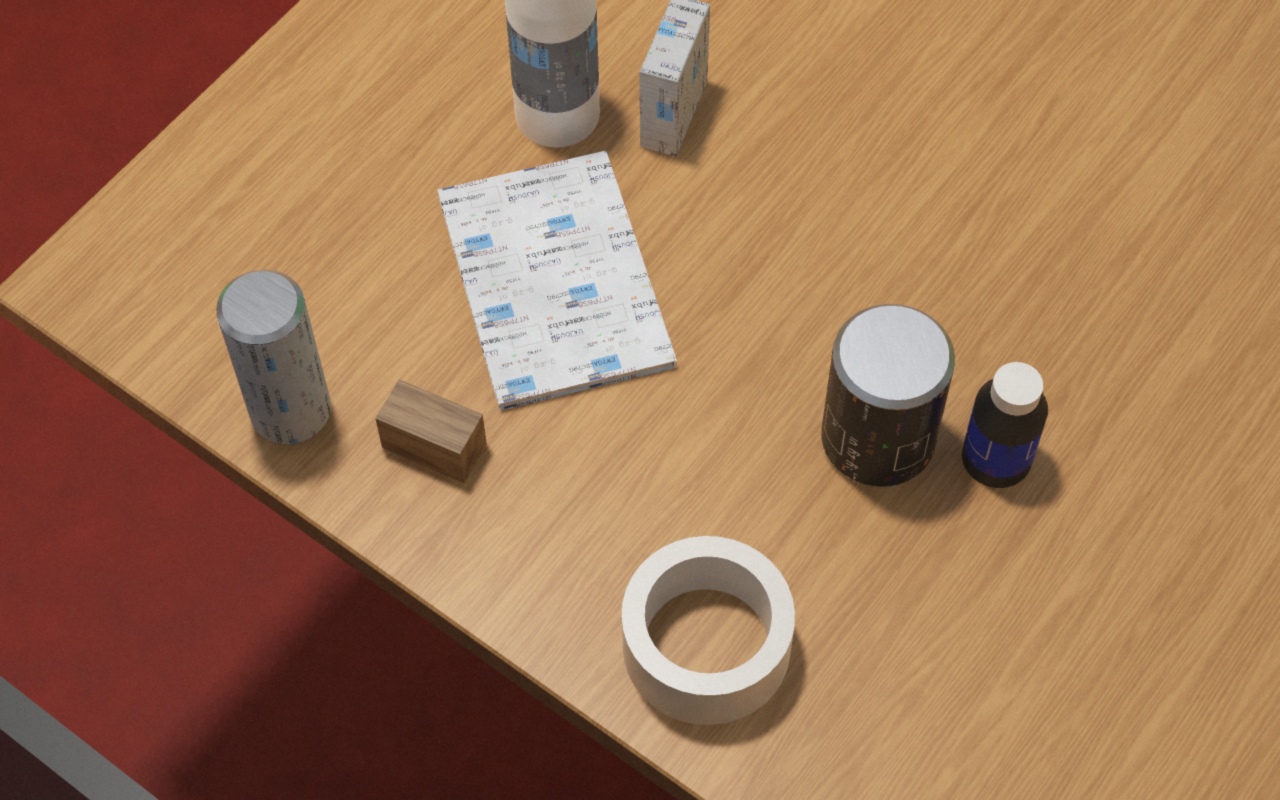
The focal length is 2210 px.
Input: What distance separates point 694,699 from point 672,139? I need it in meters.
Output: 0.4
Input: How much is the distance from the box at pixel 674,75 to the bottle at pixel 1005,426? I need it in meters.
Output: 0.3
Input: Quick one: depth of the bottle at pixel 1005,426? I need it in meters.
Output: 1.3
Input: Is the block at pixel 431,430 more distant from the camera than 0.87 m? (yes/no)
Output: Yes
